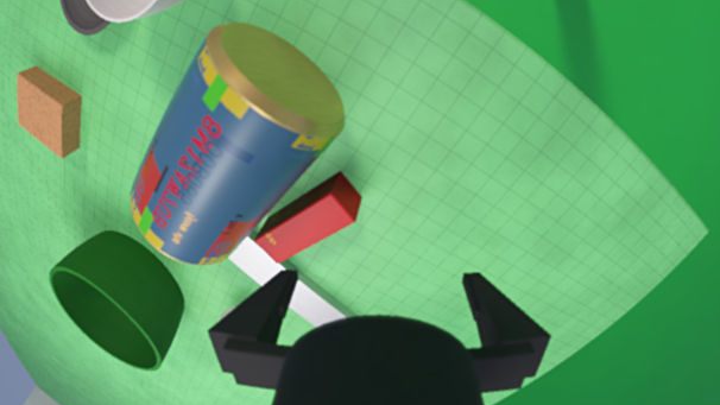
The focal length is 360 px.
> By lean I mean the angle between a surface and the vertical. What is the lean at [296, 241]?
90 degrees
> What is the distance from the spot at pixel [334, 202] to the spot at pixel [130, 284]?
0.190 m
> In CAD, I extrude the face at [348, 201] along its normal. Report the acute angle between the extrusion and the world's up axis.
90 degrees
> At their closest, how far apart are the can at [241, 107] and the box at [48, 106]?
0.098 m
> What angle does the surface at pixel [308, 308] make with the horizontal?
0 degrees
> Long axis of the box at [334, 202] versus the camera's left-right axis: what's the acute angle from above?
37 degrees
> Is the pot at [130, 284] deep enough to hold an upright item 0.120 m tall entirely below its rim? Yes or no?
no
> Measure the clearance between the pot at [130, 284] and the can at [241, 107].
0.106 m
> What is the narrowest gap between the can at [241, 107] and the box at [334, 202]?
0.007 m
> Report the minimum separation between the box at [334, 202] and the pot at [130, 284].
0.125 m
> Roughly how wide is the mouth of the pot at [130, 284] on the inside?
0.123 m
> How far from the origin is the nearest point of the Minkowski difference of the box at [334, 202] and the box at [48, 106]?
0.175 m
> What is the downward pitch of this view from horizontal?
57 degrees
